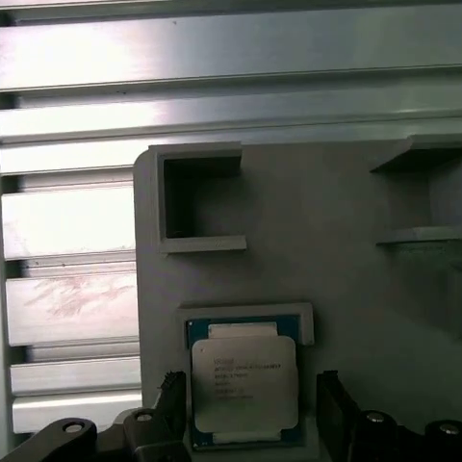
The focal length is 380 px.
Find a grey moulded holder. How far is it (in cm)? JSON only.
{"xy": [445, 178], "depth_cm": 16.0}
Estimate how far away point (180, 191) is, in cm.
16.9
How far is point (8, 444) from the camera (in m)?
0.174
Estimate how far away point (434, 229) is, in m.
0.135
